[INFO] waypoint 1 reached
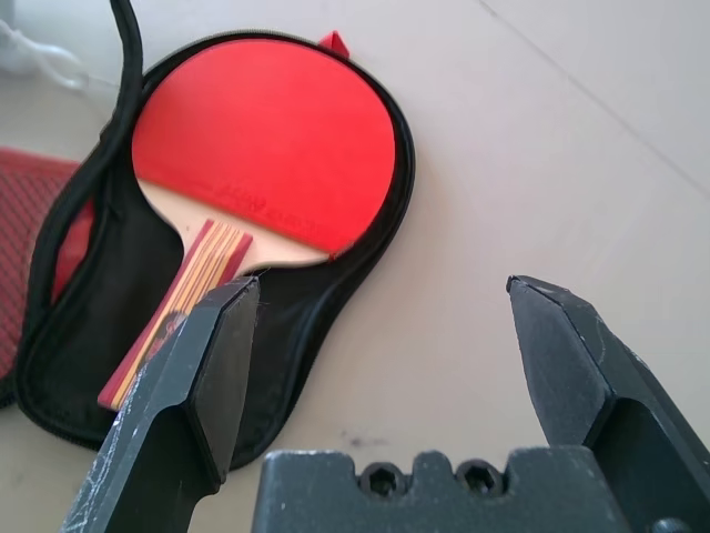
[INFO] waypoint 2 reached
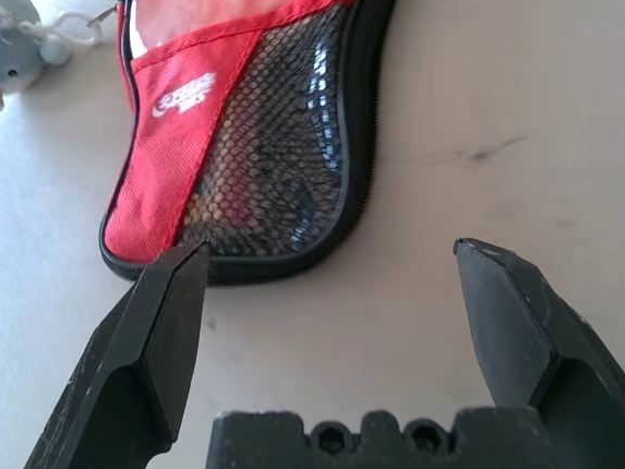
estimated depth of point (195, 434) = 15.8 centimetres
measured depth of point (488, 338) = 10.1 centimetres
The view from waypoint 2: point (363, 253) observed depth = 15.6 centimetres
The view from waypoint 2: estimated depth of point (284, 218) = 16.5 centimetres
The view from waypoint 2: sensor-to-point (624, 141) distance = 13.8 centimetres
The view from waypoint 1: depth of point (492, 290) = 27.3 centimetres
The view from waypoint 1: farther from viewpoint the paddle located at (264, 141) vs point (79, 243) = the paddle located at (264, 141)
